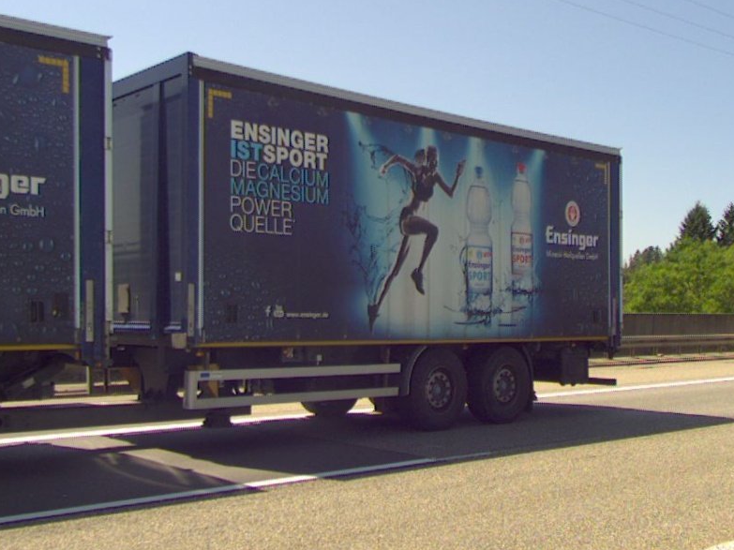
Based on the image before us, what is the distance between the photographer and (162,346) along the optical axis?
9687mm

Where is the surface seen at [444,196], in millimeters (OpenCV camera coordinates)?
(965, -944, 11754)

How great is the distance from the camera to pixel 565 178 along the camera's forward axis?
1349 cm

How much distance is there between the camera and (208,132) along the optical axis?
9.43 metres

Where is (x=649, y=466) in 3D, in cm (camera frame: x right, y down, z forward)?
(271, 177, 900)

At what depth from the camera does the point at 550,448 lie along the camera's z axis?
10098 mm

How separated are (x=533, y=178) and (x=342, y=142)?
3.51 m

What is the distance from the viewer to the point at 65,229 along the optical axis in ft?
27.5

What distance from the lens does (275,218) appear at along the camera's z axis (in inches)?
393

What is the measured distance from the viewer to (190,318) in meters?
9.18

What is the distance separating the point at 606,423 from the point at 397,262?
376 centimetres

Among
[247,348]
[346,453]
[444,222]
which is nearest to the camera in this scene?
[346,453]

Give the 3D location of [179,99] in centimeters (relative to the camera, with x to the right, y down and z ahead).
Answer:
(-191, -172, 947)

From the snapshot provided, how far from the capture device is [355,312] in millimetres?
10711

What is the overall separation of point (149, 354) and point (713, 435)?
6827 mm

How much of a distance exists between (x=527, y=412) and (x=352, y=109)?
535 centimetres

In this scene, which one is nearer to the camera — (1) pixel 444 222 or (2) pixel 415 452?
(2) pixel 415 452

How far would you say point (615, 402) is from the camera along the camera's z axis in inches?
609

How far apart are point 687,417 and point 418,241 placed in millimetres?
4952

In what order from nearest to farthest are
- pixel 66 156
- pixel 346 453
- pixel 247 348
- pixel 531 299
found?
pixel 66 156
pixel 346 453
pixel 247 348
pixel 531 299

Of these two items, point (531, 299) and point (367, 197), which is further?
point (531, 299)

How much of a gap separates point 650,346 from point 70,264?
24.9 meters
